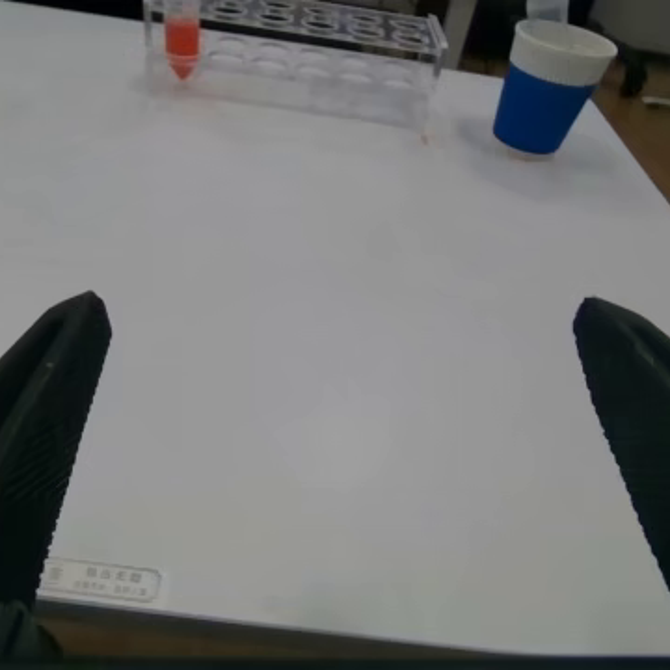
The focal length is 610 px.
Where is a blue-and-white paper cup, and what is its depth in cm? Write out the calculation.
Location: (559, 58)
Opposite edges: (506, 78), (589, 98)
Size in pixels = sqrt((589 - 506)^2 + (98 - 78)^2) = 85 px
Real size: about 6.5 cm
Depth = focal length * real size / size in pixels = 610 * 6.5 / 85 = 46.6 cm
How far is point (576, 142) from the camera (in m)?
0.54
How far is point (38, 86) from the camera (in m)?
0.49
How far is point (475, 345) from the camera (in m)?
0.33
